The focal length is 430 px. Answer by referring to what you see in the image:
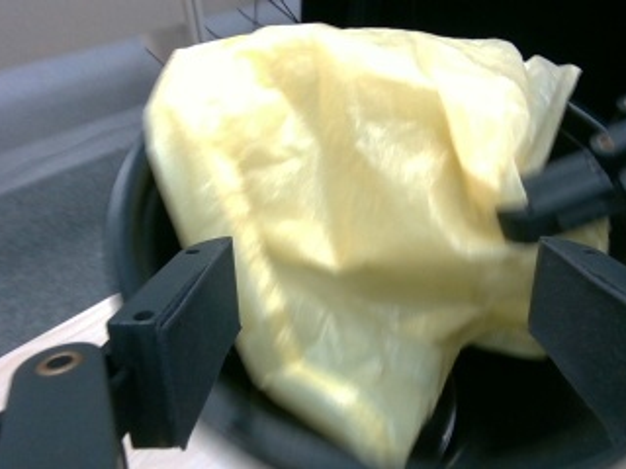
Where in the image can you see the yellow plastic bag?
(349, 196)

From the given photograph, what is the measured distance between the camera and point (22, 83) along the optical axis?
71.44 inches

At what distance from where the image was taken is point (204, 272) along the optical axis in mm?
91

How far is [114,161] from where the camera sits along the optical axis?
60.28 inches

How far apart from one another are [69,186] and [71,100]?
0.507 metres

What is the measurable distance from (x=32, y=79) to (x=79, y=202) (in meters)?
0.802

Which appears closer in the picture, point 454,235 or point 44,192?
point 454,235

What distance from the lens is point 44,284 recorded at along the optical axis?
47.54 inches

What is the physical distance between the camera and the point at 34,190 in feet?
4.699

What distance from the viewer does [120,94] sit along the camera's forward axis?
5.863 ft

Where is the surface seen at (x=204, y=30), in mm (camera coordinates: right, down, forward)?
(-388, -740, 1570)

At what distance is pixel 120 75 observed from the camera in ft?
6.158

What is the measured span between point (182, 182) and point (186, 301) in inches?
4.76

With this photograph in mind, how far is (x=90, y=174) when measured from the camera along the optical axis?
58.32 inches

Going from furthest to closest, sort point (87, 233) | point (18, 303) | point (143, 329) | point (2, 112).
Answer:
point (2, 112)
point (87, 233)
point (18, 303)
point (143, 329)

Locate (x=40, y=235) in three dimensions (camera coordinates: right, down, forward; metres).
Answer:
(-0.795, 0.003, 1.314)

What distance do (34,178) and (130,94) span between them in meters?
0.531

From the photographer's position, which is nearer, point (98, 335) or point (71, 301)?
point (98, 335)

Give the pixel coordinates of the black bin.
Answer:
(134,213)
